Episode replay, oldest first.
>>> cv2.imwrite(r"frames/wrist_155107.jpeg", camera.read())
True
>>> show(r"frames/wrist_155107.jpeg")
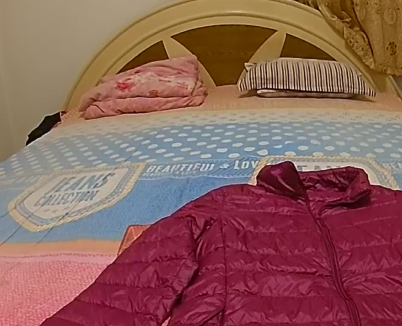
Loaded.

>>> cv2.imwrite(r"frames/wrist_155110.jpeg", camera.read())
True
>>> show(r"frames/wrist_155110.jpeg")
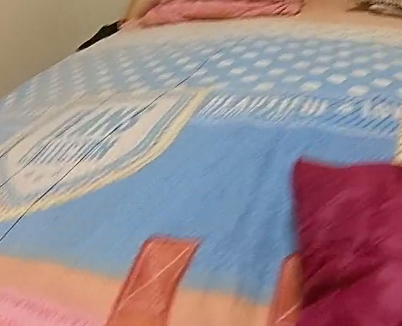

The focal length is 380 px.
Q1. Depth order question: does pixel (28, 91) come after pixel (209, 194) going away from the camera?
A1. Yes

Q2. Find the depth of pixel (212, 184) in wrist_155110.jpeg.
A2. 371 millimeters

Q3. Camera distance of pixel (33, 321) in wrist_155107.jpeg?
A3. 442 millimeters

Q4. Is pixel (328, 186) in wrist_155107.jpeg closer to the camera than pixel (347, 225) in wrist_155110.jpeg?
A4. No

